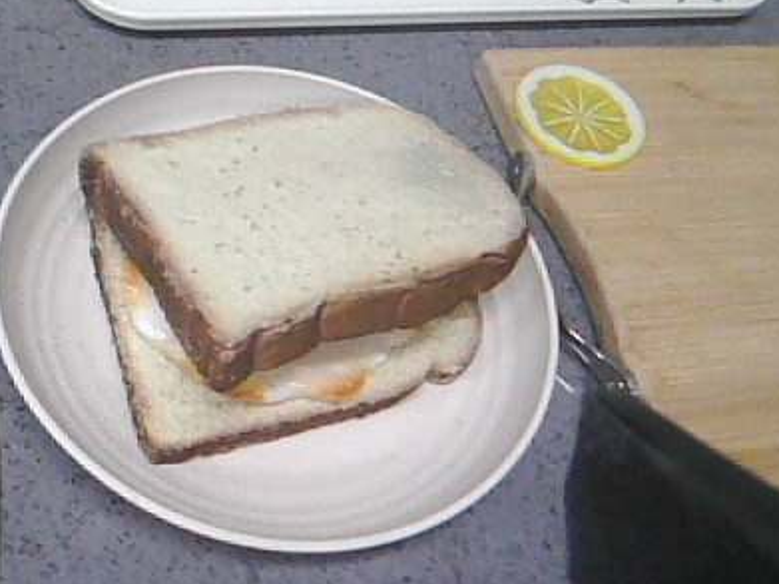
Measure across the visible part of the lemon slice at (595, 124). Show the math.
Physical size ≈ 6.0 cm
Endpoints: (517, 85), (640, 147)
Apparent size = √((640 − 517)² + (147 − 85)²) = 138 px
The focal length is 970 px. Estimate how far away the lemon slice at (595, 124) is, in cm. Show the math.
Distance = focal length × physical size / apparent size = 970 × 6.0 / 138 = 42.2 cm
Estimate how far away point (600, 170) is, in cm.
41.4
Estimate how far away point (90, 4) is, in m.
0.43
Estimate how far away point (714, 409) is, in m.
0.35
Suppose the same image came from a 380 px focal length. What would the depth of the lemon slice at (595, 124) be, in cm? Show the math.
Distance = focal length × physical size / apparent size = 380 × 6.0 / 138 = 16.5 cm
